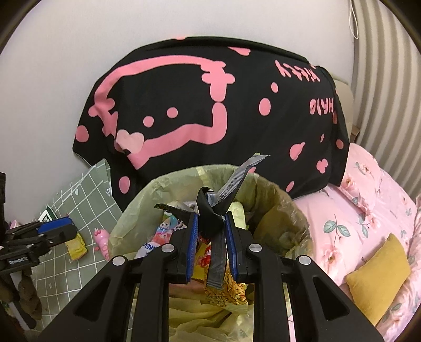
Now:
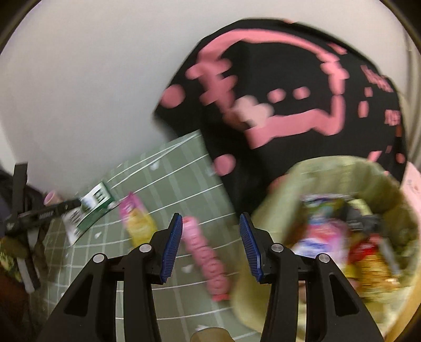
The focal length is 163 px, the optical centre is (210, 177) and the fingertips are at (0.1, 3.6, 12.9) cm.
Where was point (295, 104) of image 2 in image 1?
[171, 122]
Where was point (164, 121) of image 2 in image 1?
[79, 155]
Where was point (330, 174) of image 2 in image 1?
[182, 185]
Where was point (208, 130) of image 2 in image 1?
[111, 158]
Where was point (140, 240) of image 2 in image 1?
[74, 253]
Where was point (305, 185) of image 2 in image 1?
[158, 199]
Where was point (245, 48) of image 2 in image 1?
[123, 84]
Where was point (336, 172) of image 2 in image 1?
[189, 183]
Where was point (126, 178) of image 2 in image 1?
[62, 203]
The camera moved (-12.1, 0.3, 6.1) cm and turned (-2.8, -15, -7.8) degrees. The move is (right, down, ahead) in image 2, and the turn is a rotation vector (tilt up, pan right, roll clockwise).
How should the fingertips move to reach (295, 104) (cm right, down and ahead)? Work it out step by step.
Match in image 1: (171, 122)
Lens distortion: too large to triangulate
Depth ~ 20.7 cm
Right of the camera ~ 13.0 cm
Down from the camera ~ -11.3 cm
Offset = (right, down, depth) - fingertips = (13.0, -11.3, 20.7) - (0.1, 3.6, 12.9) = (12.9, -14.9, 7.8) cm
Between the fingers? no
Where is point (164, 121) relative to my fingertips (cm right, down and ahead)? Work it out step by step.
Match in image 1: (79, 155)
Lens distortion: too large to triangulate
Depth ~ 30.1 cm
Right of the camera ~ -9.1 cm
Down from the camera ~ -11.2 cm
Offset = (right, down, depth) - fingertips = (-9.1, -11.2, 30.1) - (0.1, 3.6, 12.9) = (-9.2, -14.8, 17.2) cm
Between the fingers? no
